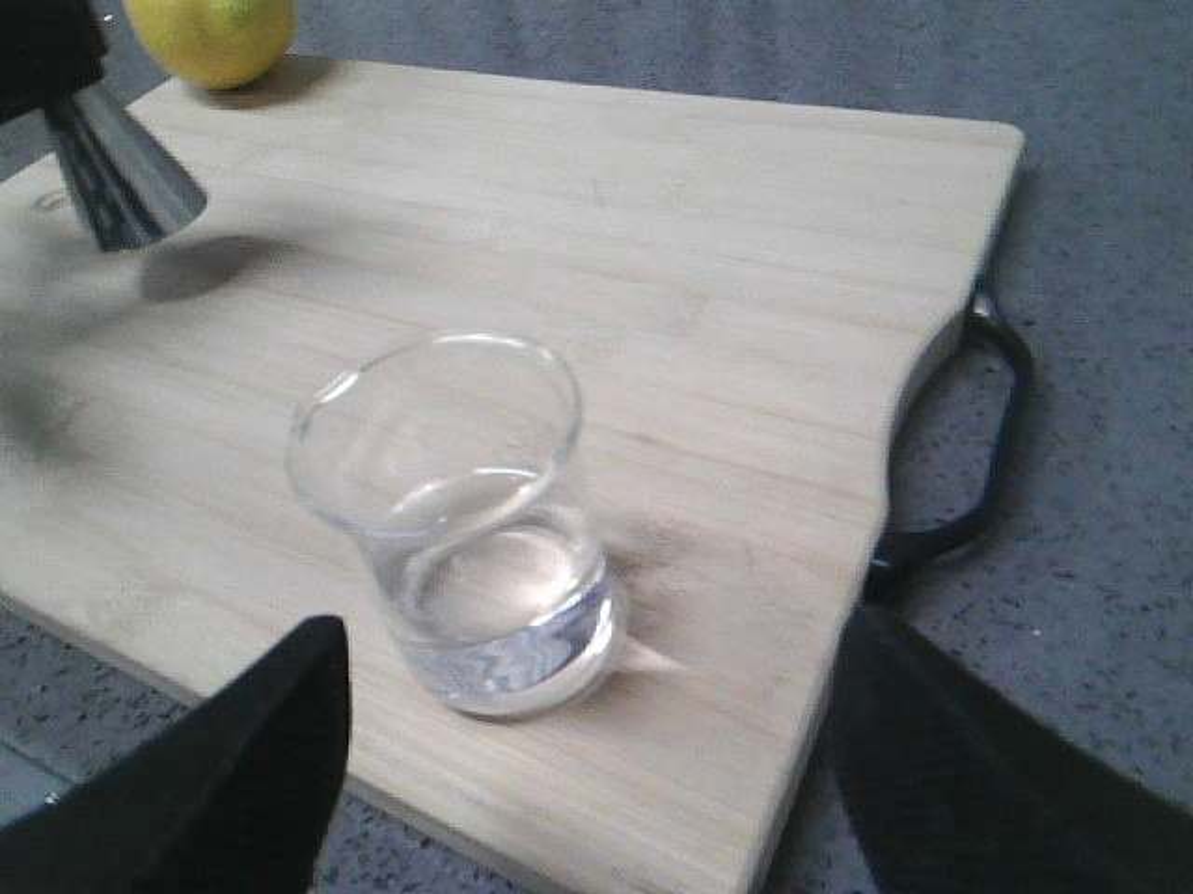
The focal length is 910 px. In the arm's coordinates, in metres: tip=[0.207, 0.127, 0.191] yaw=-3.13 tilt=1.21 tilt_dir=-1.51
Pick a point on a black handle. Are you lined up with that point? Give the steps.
Black handle: at (905, 550)
Going straight down, the gripper lands at: (662, 862)
Offset right in the image ≈ 0.058 m
Offset up in the image ≈ 0.062 m
Image right, in the arm's axes = (cos(yaw), sin(yaw)) = (cos(-3.13), sin(-3.13)) = (-1.000, -0.012)
Image up, in the arm's axes = (-sin(yaw), cos(yaw)) = (0.012, -1.000)
Move = offset right * image right + offset up * image up = 0.058 * (-1.000, -0.012) + 0.062 * (0.012, -1.000) = (-0.057, -0.063) m
New position = tip + move = (0.207, 0.127) + (-0.057, -0.063) = (0.150, 0.064) m
Distance to move = sqrt((-0.057)^2 + (-0.063)^2) = 0.085 m
Lined up (within 0.02 m)? 0.085 >= 0.02, so no
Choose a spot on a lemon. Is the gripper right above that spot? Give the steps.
Lemon: at (217, 45)
Going straight down, the gripper lands at: (662, 862)
Offset right in the image ≈ -0.151 m
Offset up in the image ≈ 0.319 m
Image right, in the arm's axes = (cos(yaw), sin(yaw)) = (cos(-3.13), sin(-3.13)) = (-1.000, -0.012)
Image up, in the arm's axes = (-sin(yaw), cos(yaw)) = (0.012, -1.000)
Move = offset right * image right + offset up * image up = -0.151 * (-1.000, -0.012) + 0.319 * (0.012, -1.000) = (0.155, -0.317) m
New position = tip + move = (0.207, 0.127) + (0.155, -0.317) = (0.362, -0.190) m
Distance to move = sqrt(0.155^2 + (-0.317)^2) = 0.353 m
Lined up (within 0.02 m)? 0.353 >= 0.02, so no
